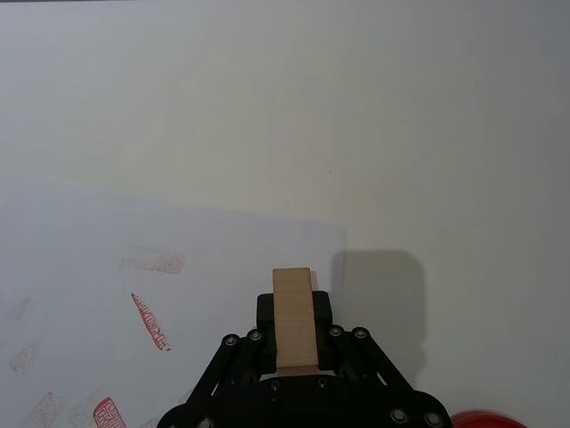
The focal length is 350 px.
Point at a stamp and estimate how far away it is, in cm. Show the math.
Location: (158, 338)
Opposite edges: (135, 293), (166, 350)
Apparent size = √((166 − 135)² + (350 − 293)²) = 65 px
Actual size ≈ 3.8 cm
Distance = focal length × actual size ÷ apparent size = 350 × 3.8 ÷ 65 = 20.5 cm
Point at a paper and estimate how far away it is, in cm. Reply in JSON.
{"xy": [123, 289], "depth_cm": 20.9}
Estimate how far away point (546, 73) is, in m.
0.231
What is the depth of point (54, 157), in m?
0.240
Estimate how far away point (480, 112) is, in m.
0.226
